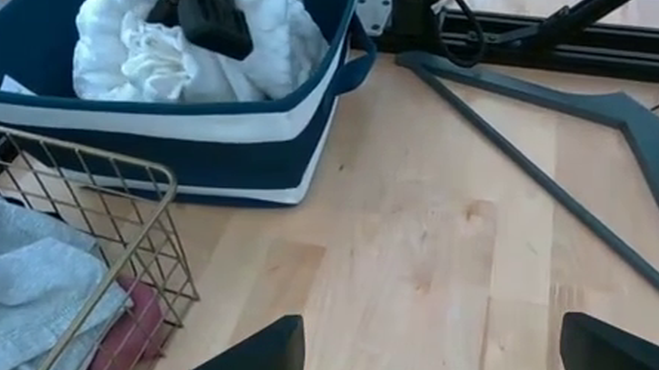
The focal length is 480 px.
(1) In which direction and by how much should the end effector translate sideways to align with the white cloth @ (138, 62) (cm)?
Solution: 20.6 cm left
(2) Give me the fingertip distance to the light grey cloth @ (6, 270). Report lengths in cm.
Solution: Approx. 30.5 cm
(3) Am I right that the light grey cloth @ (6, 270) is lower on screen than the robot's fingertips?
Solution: No
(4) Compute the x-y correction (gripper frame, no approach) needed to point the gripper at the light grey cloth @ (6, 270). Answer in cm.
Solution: 24.4 cm left, 5.9 cm down
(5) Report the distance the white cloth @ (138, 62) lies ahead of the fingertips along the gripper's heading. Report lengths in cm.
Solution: Approx. 30.7 cm
